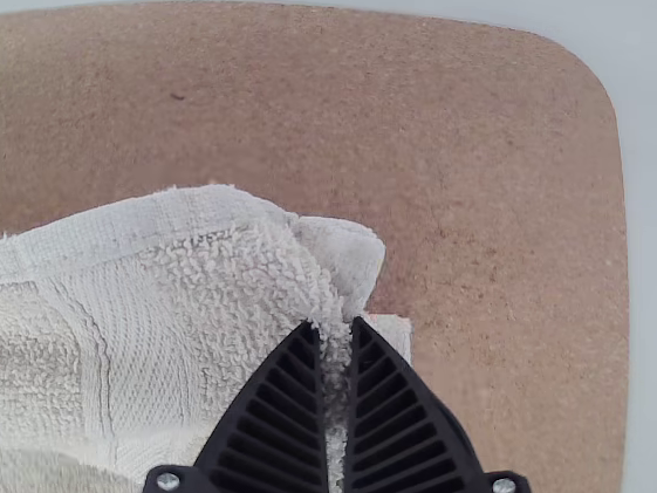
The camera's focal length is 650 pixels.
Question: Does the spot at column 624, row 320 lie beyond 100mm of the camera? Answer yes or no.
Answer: yes

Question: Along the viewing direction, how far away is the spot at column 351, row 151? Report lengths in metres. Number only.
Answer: 0.239

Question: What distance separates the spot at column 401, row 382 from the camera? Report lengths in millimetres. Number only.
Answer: 125

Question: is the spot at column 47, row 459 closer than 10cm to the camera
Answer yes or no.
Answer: no

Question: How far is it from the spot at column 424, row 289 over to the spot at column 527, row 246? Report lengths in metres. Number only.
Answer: 0.043

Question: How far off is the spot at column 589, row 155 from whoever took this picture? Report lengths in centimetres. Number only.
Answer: 24.2

